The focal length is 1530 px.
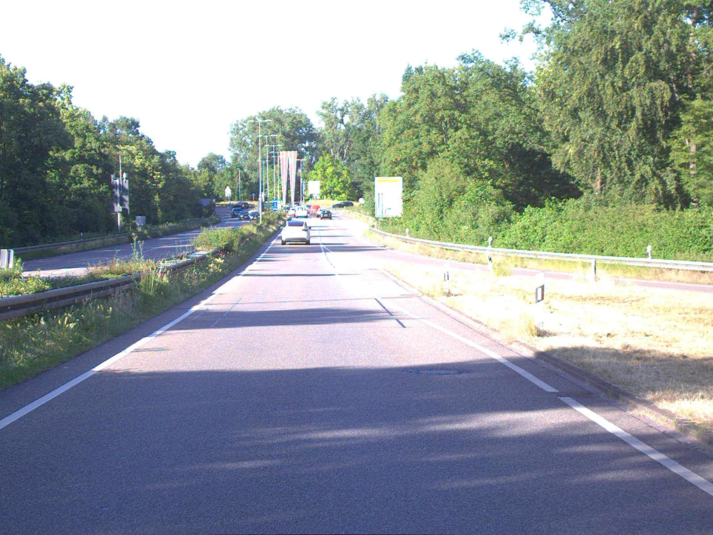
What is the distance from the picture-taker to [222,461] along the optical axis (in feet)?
34.9

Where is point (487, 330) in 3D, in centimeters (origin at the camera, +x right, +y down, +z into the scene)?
(223, 107, 2601)

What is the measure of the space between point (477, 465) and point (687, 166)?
215 ft

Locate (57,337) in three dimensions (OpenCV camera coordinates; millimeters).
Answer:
(-3958, 917, 20157)

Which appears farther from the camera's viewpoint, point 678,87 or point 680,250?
point 678,87

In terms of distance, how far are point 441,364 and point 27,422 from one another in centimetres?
728

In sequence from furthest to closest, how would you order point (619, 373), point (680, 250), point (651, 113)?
1. point (651, 113)
2. point (680, 250)
3. point (619, 373)

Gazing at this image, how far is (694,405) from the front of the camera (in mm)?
13689

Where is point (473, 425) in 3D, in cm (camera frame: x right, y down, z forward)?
(99, 133, 1299)

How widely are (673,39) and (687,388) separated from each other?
60.2 meters

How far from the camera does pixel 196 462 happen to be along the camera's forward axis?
10601mm

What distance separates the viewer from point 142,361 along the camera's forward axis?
1913 cm

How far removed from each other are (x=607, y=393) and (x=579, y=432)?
128 inches

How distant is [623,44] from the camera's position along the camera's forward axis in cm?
7421

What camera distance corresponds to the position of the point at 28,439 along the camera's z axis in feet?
38.6

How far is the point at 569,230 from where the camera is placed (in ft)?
234

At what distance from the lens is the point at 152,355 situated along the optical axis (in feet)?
65.7

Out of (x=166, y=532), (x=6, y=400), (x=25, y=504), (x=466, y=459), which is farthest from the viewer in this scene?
(x=6, y=400)

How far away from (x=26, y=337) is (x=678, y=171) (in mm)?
57704

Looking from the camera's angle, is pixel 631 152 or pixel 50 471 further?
pixel 631 152

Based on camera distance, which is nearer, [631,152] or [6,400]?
[6,400]

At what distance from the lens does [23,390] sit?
611 inches

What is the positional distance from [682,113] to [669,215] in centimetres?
1411
